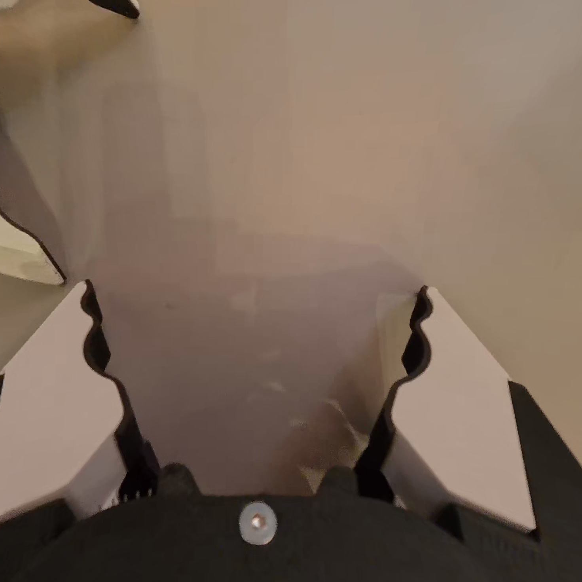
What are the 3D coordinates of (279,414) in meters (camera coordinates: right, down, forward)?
(-0.006, 0.052, 0.132)

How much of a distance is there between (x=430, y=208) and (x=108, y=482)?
0.163m

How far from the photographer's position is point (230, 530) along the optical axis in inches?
1.83

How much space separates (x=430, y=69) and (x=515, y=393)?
0.168 m

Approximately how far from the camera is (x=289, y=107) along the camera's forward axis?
0.165 metres

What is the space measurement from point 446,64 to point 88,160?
187mm

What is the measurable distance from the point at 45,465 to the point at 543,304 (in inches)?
7.49

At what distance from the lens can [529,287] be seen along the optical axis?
15.8cm

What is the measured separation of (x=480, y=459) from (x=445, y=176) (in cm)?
13.8

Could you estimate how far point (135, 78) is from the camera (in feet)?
0.519

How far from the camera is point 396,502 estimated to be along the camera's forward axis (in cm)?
13.1

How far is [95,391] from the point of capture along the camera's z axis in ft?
0.229

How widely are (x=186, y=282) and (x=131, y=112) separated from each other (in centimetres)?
9.2

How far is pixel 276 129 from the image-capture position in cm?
16.1

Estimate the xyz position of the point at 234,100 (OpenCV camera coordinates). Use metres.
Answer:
(-0.030, -0.095, 0.162)

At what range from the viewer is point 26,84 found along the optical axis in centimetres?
15.1

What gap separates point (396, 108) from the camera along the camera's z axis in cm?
17.1

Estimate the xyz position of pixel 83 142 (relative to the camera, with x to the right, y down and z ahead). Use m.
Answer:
(-0.103, -0.072, 0.148)
